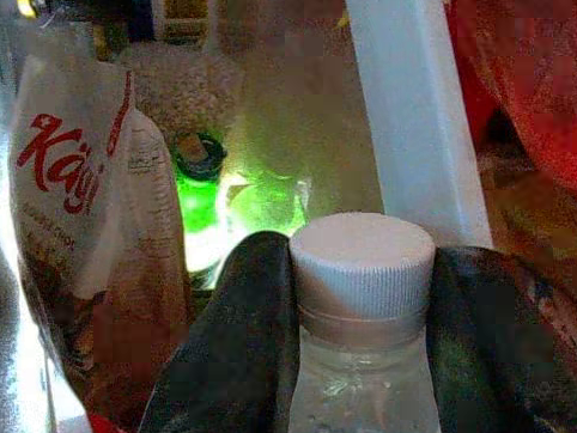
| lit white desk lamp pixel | Lit white desk lamp not found |
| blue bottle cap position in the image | Not found |
| measured depth of the white ribbed cap (cm) | 8.7 |
